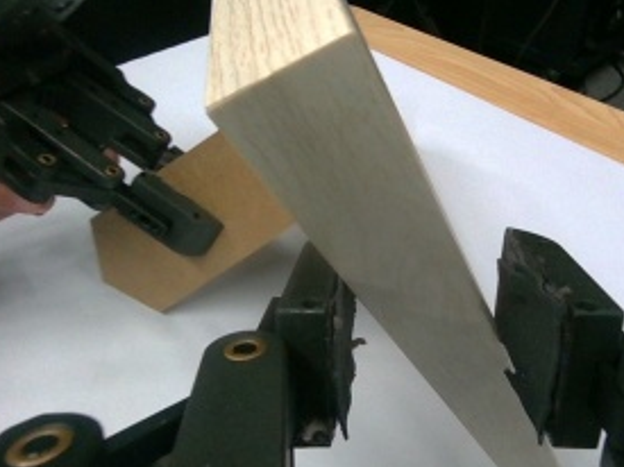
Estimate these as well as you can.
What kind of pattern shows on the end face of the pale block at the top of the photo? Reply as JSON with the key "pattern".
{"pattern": "wood grain"}
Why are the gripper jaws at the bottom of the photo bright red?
They aren't red; they're dark, nearly black.
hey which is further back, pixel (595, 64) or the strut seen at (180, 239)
Pixel (595, 64)
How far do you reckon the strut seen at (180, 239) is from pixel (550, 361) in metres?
0.180 m
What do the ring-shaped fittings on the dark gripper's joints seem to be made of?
They seem to be made of a brass-coloured metal.
